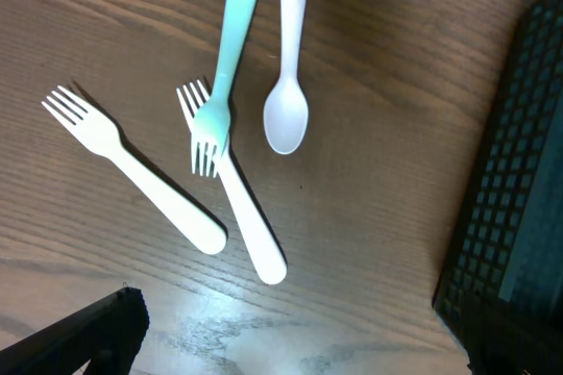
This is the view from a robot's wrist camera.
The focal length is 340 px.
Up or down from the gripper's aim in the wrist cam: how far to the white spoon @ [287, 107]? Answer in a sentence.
In the wrist camera image, the vertical offset of the white spoon @ [287, 107] from the gripper's pointing line is 1.5cm up.
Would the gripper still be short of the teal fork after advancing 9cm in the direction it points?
yep
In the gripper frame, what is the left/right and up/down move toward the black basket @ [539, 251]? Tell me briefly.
It's 19.8cm right and 9.6cm down.
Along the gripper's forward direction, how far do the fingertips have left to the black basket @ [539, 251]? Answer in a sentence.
The axial distance from the jaws to the black basket is 15.4cm.
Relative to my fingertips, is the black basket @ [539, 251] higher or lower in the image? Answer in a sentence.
The black basket @ [539, 251] is higher in the image.
